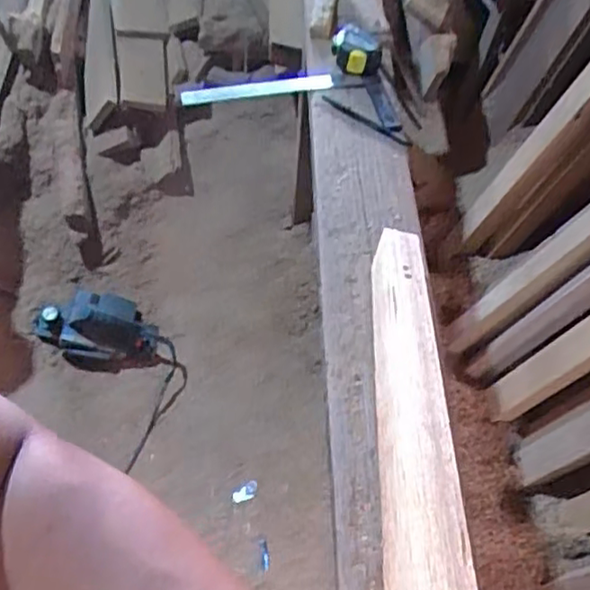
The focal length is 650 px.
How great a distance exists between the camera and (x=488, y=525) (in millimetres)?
1005

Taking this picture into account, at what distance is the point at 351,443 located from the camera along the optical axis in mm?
646

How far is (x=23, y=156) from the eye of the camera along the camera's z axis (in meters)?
1.431

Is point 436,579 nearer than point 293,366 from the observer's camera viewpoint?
Yes

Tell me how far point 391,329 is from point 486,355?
0.555 meters

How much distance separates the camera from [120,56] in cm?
146.8

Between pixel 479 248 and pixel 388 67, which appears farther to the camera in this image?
pixel 479 248

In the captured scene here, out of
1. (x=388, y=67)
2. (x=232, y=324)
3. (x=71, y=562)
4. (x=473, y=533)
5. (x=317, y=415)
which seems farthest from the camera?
(x=232, y=324)

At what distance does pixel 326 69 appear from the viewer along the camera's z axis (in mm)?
886

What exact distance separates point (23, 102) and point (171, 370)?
67.3 centimetres

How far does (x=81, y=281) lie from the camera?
60.27 inches

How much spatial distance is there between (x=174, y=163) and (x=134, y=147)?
9.8 centimetres

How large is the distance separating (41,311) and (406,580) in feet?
3.921

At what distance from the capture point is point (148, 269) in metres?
1.593

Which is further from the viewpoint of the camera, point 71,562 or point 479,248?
point 479,248

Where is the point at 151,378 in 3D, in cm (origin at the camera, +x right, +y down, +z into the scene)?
(-32.5, 18.9, 146.5)

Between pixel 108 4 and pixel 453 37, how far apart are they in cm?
87.6

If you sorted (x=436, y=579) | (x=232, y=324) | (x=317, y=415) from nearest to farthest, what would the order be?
(x=436, y=579), (x=317, y=415), (x=232, y=324)

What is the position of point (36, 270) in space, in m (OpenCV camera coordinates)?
(-0.603, -0.058, 1.507)

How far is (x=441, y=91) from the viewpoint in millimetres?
1243

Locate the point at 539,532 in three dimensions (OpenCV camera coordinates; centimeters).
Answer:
(37.2, 36.3, 99.2)

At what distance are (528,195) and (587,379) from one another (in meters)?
0.315

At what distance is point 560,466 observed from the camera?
3.360 ft
